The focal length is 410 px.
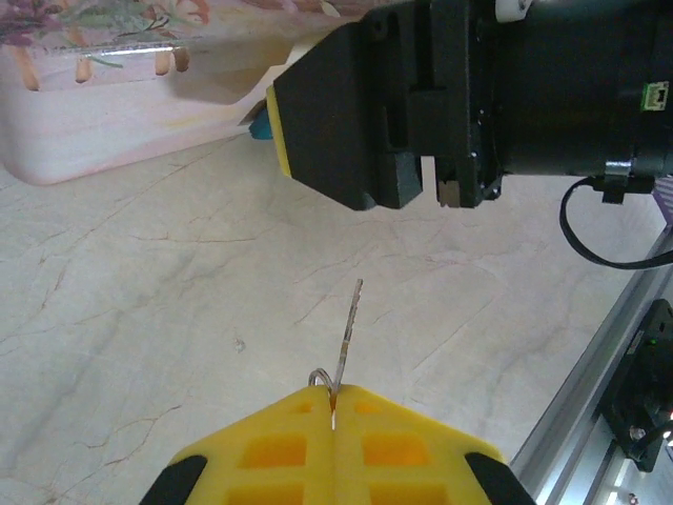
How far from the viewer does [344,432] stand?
0.229 feet

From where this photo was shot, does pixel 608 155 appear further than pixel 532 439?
No

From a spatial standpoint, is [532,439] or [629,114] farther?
[532,439]

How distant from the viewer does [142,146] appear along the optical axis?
0.588 ft

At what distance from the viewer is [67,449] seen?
0.503ft

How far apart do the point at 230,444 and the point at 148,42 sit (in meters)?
0.118

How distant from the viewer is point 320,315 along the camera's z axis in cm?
22.6

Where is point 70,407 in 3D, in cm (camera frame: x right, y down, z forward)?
(-10.0, 5.9, 15.7)

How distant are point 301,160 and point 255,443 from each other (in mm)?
107

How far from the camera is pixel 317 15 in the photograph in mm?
166

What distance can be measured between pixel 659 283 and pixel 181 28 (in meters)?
0.566

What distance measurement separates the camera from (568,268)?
37.8cm

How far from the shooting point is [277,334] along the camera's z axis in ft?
0.689

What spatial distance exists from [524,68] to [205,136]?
144mm

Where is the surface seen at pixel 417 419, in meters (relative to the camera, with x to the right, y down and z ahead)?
(0.016, 0.030, 0.074)

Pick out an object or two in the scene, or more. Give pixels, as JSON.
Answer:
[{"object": "key", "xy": [352, 317]}]

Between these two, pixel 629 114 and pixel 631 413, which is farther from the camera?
pixel 631 413

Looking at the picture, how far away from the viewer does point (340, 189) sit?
148mm
